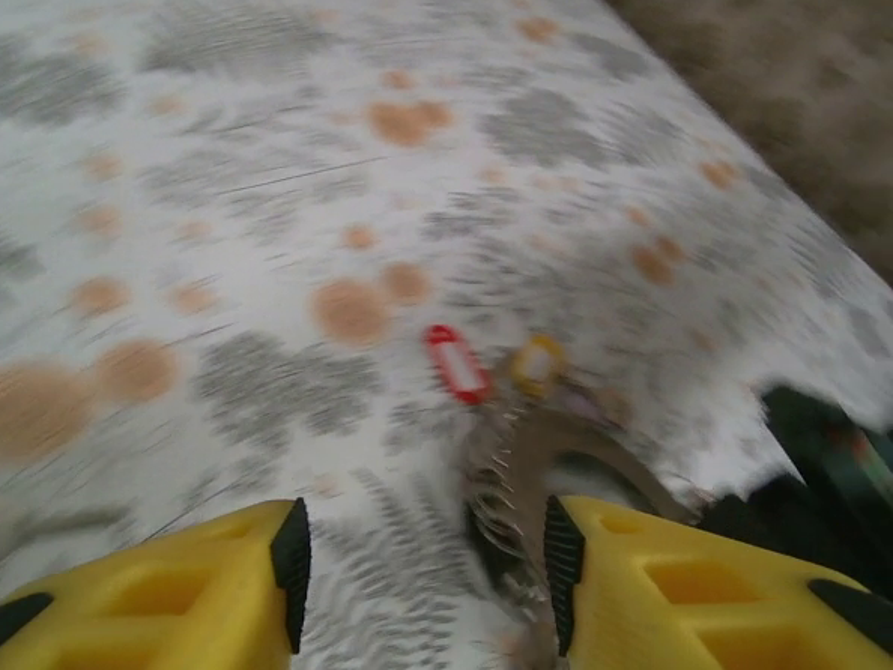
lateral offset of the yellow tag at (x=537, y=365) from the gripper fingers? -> 67 mm right
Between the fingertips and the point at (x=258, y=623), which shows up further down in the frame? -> the point at (x=258, y=623)
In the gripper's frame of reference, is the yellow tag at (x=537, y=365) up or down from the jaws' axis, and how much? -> 104 mm down
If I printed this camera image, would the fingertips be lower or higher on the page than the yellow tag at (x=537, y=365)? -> lower
